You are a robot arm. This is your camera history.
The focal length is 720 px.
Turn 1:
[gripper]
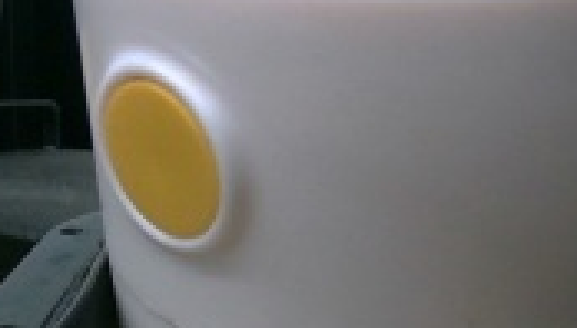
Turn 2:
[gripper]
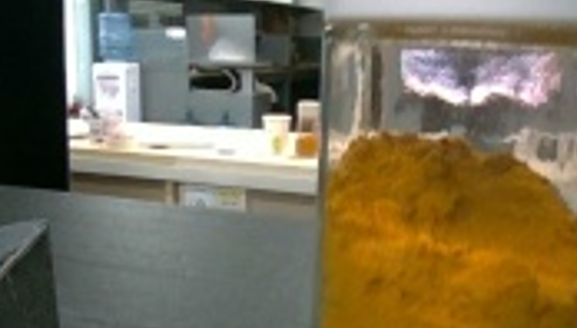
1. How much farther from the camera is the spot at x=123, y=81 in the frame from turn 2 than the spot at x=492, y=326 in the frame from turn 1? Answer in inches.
187 in.
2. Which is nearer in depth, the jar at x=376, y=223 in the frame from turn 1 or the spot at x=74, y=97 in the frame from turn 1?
The jar at x=376, y=223 in the frame from turn 1.
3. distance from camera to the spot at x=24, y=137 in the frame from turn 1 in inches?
17 in.
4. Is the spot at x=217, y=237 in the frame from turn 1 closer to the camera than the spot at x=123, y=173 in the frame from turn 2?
Yes.
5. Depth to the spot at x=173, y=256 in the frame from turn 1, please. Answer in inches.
3 in.
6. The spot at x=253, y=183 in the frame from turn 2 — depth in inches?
61 in.
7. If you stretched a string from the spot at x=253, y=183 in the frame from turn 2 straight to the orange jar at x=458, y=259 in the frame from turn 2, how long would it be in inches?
57 in.
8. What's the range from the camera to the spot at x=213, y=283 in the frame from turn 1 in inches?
3 in.
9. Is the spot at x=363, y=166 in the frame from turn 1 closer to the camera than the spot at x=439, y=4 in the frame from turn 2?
Yes.
